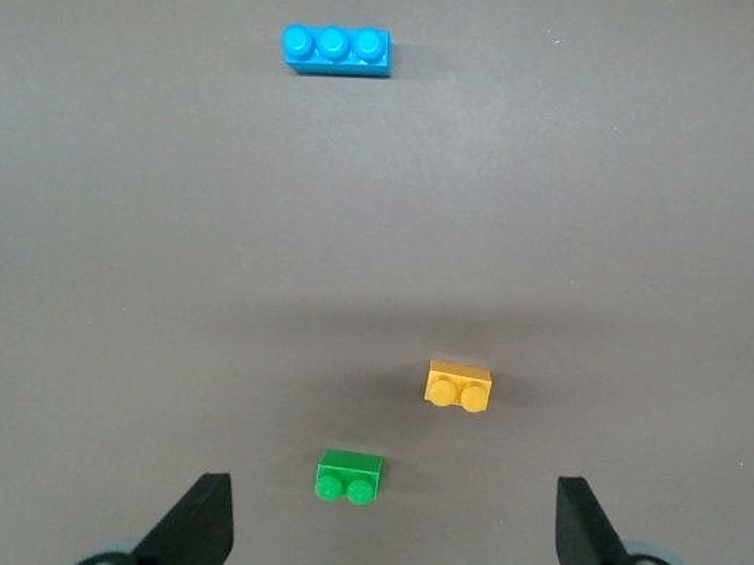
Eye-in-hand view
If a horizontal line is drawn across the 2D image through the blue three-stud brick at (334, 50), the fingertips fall below it.
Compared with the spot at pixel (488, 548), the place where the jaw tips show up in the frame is higher.
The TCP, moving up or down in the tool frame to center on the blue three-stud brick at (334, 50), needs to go 23.6 cm up.
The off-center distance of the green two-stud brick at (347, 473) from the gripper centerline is 7.6 cm to the left.
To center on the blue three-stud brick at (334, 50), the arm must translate left.
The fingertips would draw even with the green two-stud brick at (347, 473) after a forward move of 37.6 cm.
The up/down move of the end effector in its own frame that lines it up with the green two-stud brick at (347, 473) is 16.6 cm down.
